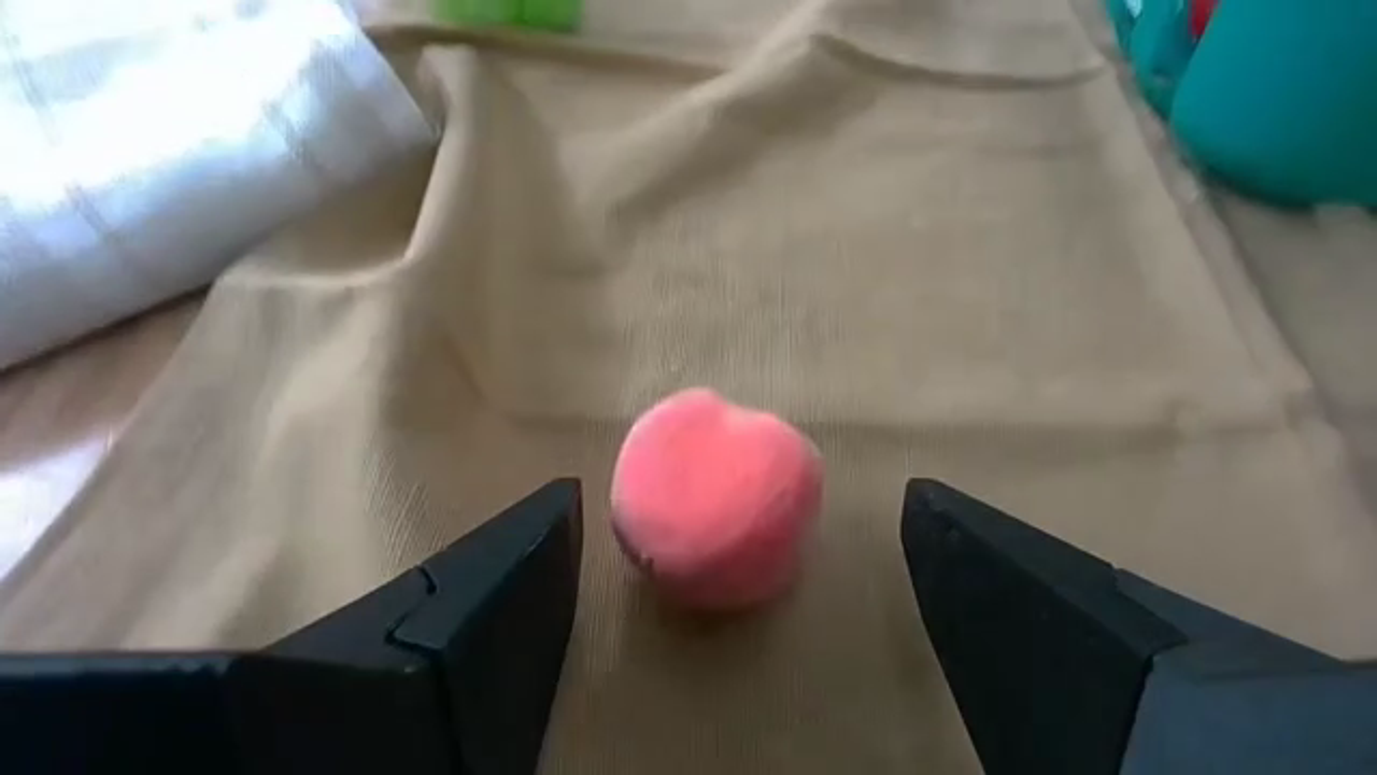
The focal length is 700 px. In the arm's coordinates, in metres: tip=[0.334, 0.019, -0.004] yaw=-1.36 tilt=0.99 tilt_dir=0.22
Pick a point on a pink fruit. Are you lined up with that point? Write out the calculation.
Pink fruit: pixel (715, 500)
Going straight down, the gripper lands at: (757, 515)
Error right in the picture ≈ -0.006 m
Error up in the picture ≈ -0.004 m
Picture right, in the arm's axes = (cos(yaw), sin(yaw)) = (cos(-1.36), sin(-1.36)) = (0.209, -0.978)
Picture up, in the arm's axes = (-sin(yaw), cos(yaw)) = (0.978, 0.209)
Move = error right × picture right + error up × picture up = -0.006 × (0.209, -0.978) + (-0.004) × (0.978, 0.209) = (-0.005, 0.005) m
New position = tip + move = (0.334, 0.019) + (-0.005, 0.005) = (0.329, 0.024) m
Distance to move = √((-0.005)² + 0.005²) = 0.007 m
Lined up (within 0.02 m)? 0.007 < 0.02, so yes
